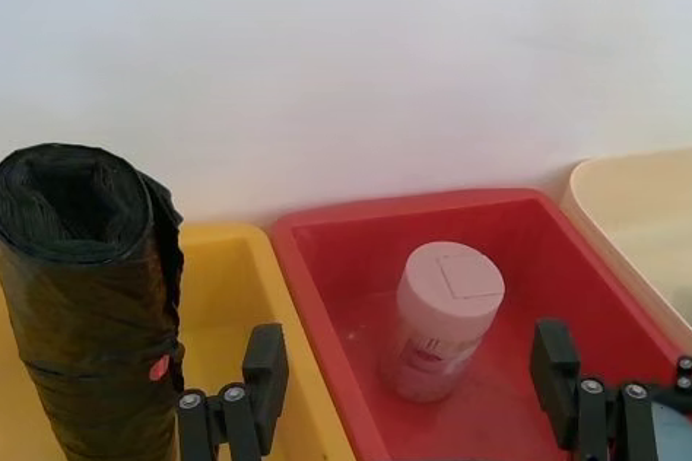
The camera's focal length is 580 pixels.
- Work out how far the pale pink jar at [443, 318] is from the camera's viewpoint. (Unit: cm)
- 27.4 cm
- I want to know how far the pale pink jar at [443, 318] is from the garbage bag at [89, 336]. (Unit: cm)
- 15.7 cm
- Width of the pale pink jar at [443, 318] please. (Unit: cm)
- 4.5 cm
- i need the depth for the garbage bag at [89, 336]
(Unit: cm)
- 16.1 cm
